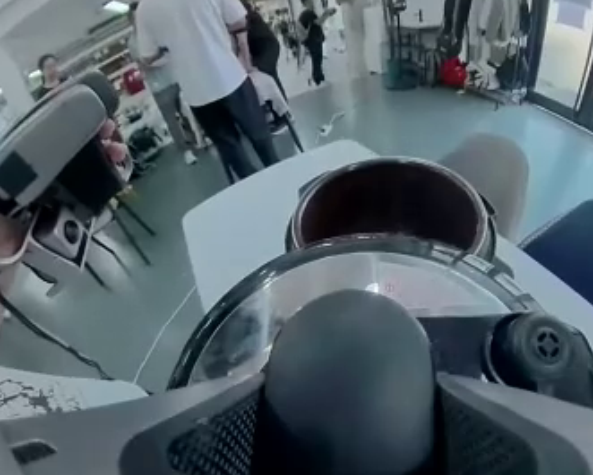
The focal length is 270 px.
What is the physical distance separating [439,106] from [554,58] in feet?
5.38

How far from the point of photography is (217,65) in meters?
1.53

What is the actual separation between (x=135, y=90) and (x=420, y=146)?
5.03m

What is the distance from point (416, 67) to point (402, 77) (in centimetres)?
34.0

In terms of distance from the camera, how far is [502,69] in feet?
8.54

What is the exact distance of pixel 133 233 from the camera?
8.476 feet

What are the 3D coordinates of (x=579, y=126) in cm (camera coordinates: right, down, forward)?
(336.0, -142.6, 209.2)

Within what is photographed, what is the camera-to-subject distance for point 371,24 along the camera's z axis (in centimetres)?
397.6

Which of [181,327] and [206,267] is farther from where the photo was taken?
[181,327]

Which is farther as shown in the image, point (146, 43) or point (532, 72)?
point (532, 72)

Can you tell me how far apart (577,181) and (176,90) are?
13.993 ft

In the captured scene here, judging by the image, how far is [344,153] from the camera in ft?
3.24

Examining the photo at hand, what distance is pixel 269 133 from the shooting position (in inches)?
83.40

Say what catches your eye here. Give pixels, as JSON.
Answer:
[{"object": "black knob", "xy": [352, 405]}]

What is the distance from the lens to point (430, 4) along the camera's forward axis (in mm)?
3196

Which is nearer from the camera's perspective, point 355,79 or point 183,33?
point 183,33

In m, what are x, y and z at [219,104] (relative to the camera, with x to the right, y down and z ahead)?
(-0.550, -0.905, 1.789)

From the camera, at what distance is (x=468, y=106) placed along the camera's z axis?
9.495 ft
